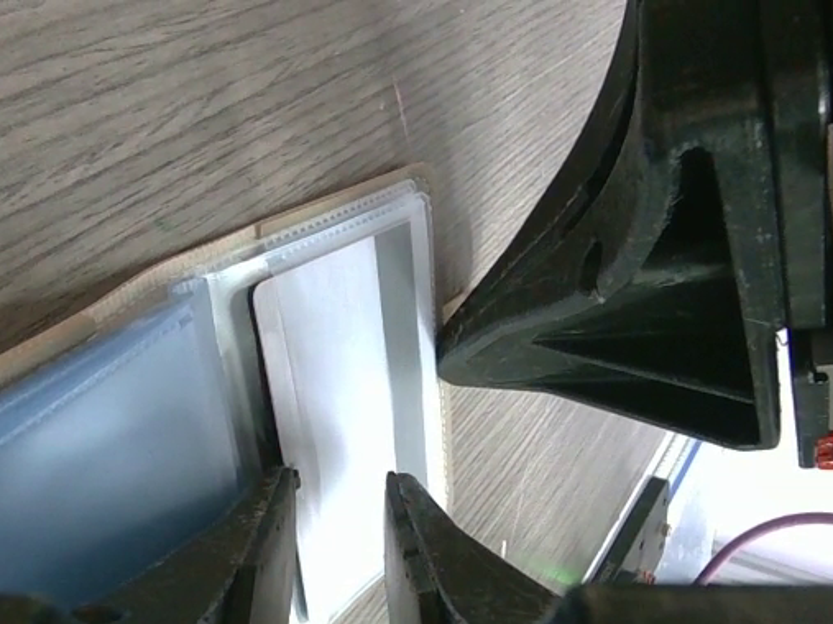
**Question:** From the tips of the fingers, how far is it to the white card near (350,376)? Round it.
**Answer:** 3 cm

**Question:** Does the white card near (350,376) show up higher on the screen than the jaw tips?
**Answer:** yes

